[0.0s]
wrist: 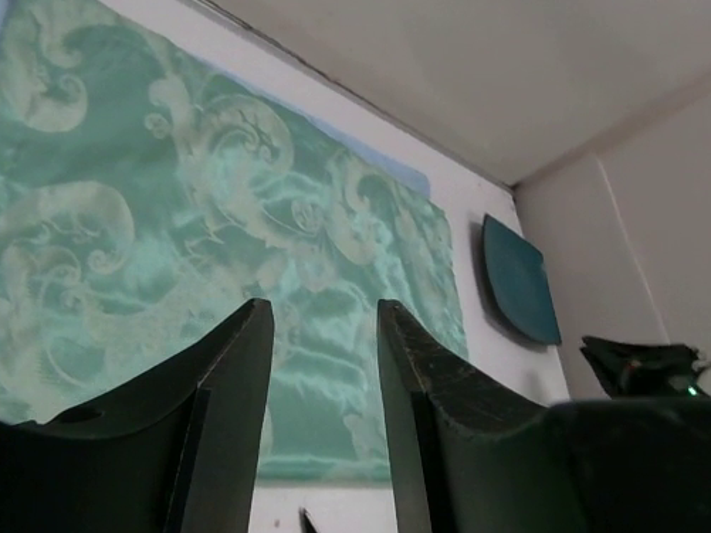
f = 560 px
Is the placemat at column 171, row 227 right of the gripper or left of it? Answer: left
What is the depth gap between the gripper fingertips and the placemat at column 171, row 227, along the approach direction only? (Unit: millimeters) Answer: 203
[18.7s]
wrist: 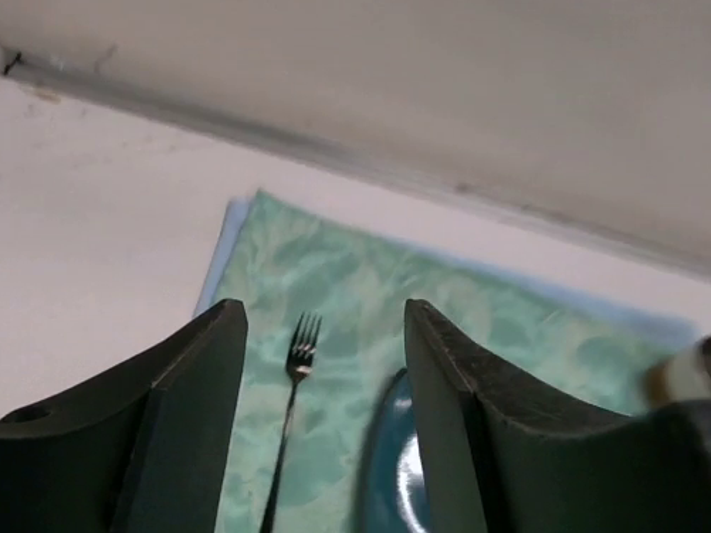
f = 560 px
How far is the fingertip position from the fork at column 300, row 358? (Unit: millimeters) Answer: 361
